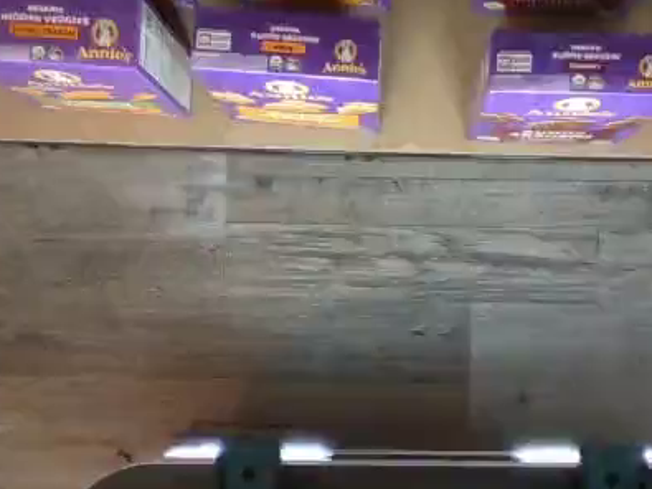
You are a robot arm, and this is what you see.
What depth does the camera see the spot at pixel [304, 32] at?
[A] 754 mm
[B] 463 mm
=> A
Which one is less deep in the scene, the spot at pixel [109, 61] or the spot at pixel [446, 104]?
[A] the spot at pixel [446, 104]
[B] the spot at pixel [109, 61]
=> B
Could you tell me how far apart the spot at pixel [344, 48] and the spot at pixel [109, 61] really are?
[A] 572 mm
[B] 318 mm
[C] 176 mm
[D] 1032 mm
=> C
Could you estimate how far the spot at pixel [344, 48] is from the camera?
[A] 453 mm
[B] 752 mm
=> B
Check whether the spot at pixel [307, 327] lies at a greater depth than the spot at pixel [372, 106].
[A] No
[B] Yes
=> B
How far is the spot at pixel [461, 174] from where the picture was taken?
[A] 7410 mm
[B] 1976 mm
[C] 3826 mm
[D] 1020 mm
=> D
